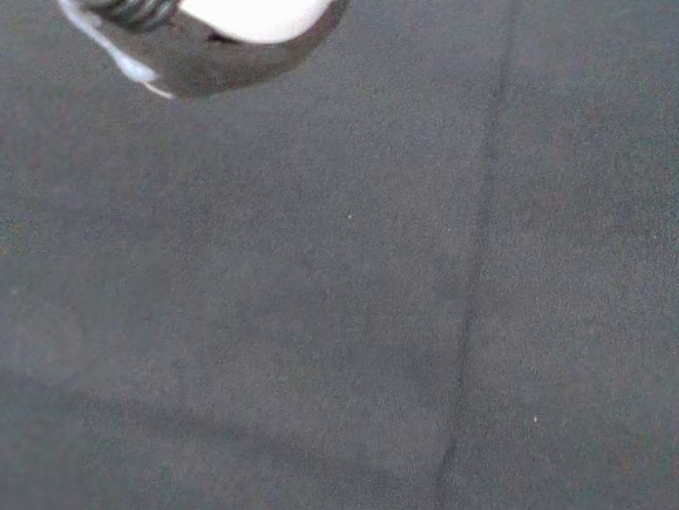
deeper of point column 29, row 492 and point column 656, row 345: point column 656, row 345
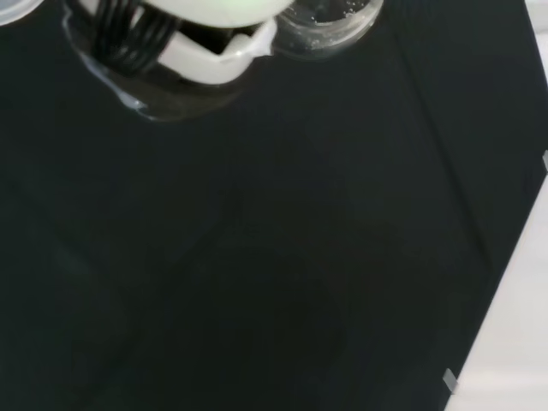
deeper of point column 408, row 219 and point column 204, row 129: point column 408, row 219
